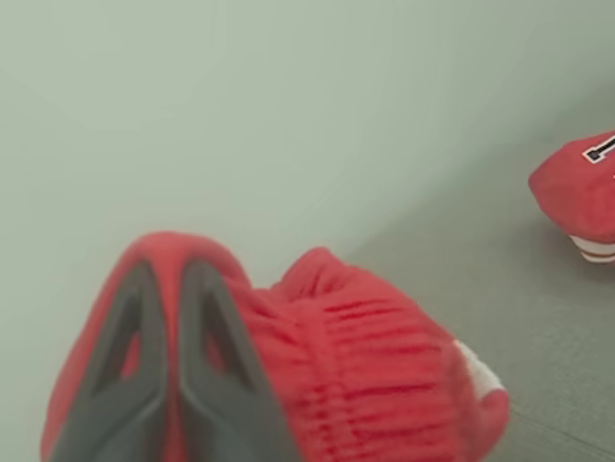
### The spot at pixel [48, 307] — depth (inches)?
25.7

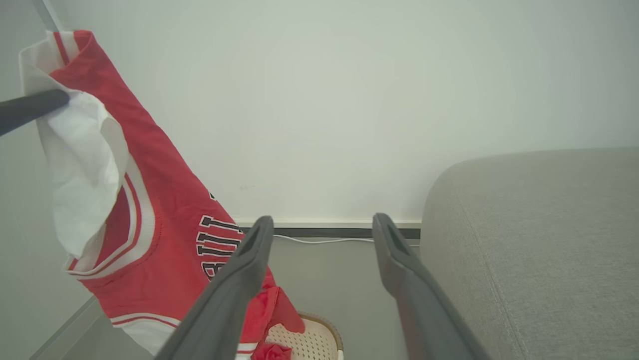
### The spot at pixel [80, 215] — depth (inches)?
7.1

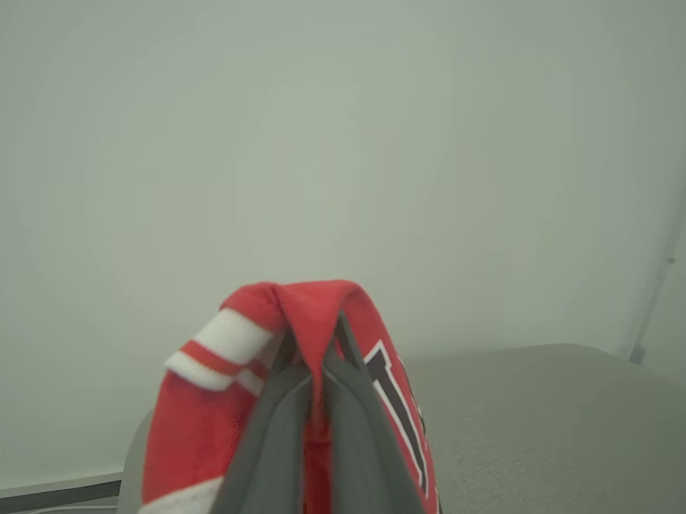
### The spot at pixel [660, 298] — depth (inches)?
43.6

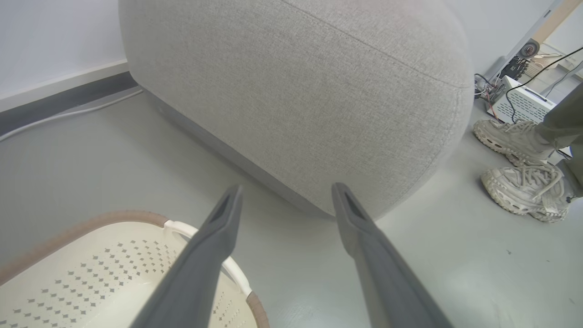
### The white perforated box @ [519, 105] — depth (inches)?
37.7

